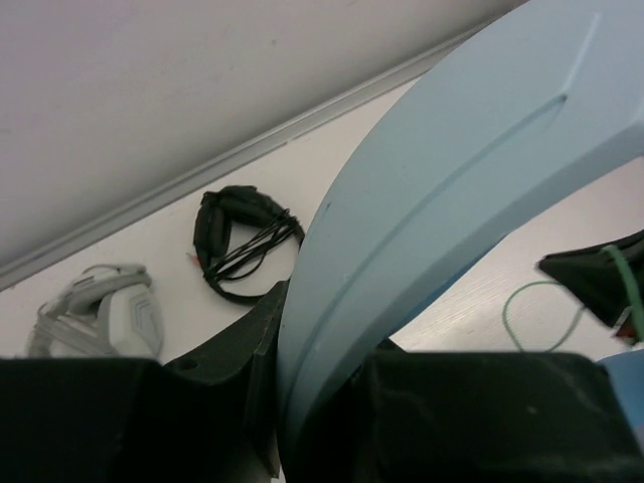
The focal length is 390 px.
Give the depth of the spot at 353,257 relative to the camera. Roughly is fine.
3 in.
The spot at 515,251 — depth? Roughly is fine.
23 in.
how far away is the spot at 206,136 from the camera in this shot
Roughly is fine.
27 in.
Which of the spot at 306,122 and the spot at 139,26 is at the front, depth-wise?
The spot at 139,26.
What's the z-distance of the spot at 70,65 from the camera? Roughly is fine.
19 in.
